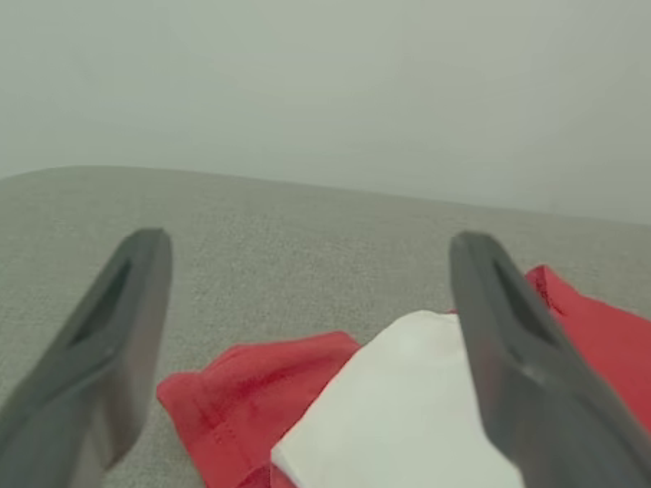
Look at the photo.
distance camera to the point at <22, 144>	0.69 m
distance camera to the point at <549, 221>	0.46 m
distance camera to the point at <372, 355>	0.27 m
distance camera to the point at <315, 402>	0.25 m
distance camera to the point at <204, 203>	0.45 m
distance camera to the point at <387, 183>	0.66 m
the point at <117, 447> camera range	0.09 m
true distance the point at <204, 203> to the point at <315, 402>	0.23 m
